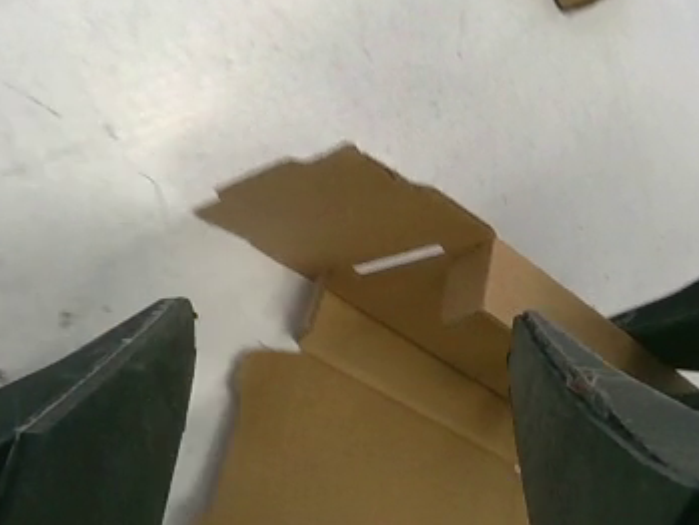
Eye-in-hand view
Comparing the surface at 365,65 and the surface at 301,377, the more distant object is the surface at 365,65.
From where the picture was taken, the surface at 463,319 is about 9 in away.
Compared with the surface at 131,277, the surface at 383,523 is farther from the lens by 2 in.
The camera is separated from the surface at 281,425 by 10 in.
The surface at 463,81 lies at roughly 14 in from the camera.
